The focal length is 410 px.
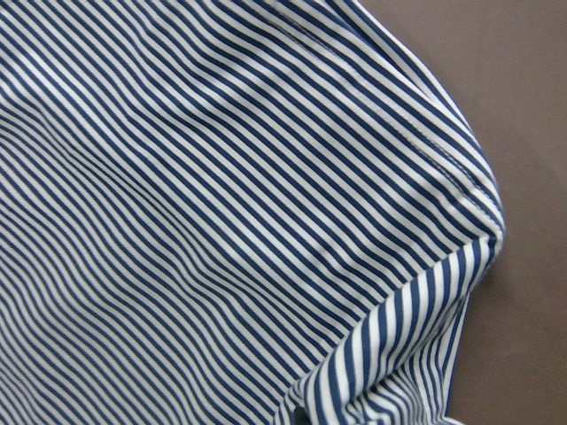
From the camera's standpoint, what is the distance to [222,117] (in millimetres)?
229

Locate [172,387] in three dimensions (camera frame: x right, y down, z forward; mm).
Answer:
(-69, 109, 252)

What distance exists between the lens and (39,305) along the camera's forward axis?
0.260 metres

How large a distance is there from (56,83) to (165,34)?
0.077 meters

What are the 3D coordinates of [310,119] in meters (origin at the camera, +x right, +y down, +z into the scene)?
(0.014, -0.049, 0.219)

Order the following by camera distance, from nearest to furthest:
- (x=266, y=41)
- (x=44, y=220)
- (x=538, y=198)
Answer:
(x=538, y=198)
(x=266, y=41)
(x=44, y=220)

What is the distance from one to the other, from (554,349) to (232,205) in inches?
6.97

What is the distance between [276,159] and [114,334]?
0.494 feet

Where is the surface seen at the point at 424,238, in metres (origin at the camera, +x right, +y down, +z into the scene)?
(0.072, 0.014, 0.211)

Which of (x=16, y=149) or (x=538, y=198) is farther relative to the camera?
(x=16, y=149)

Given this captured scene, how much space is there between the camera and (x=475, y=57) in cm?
20.2

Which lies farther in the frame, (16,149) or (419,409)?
(16,149)

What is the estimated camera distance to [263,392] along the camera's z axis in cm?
23.4

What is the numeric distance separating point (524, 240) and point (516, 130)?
54mm

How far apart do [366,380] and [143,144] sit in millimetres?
174

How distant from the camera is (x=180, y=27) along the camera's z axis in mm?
230

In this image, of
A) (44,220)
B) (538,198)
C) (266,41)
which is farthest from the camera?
(44,220)

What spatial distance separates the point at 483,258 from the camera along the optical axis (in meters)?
0.198

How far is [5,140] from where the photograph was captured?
0.857 feet

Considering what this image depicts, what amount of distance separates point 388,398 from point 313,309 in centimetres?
5.7

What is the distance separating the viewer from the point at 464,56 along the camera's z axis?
0.667ft

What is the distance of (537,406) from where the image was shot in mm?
197

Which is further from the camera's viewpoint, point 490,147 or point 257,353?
point 257,353
